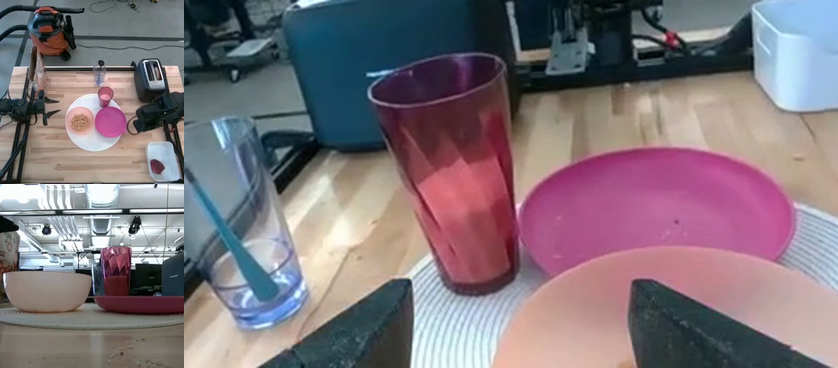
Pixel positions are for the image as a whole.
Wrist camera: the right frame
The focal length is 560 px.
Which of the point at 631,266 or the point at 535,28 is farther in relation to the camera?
the point at 535,28

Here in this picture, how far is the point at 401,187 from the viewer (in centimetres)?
56.8

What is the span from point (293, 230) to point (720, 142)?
1.391 feet

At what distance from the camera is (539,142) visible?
24.11 inches

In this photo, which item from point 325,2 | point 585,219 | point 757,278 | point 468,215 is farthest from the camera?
point 325,2

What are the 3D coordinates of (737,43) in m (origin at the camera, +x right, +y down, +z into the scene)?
(0.271, -0.168, 0.694)

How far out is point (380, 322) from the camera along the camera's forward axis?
0.269 ft

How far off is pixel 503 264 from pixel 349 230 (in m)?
0.186

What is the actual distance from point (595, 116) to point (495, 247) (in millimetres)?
303

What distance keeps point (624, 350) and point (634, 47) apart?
0.503 meters

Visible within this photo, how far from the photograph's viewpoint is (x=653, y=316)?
95mm

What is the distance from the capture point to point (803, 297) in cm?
28.1

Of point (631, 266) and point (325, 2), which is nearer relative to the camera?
point (631, 266)

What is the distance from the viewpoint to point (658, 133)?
590mm

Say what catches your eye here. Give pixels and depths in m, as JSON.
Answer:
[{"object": "teal-handled spoon", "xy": [193, 184], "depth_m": 0.347}]

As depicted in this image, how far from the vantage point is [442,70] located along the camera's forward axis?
1.286 ft

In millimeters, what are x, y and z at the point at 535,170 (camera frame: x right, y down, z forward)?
(23, -13, 561)

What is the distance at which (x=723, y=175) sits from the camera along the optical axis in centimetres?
46.0
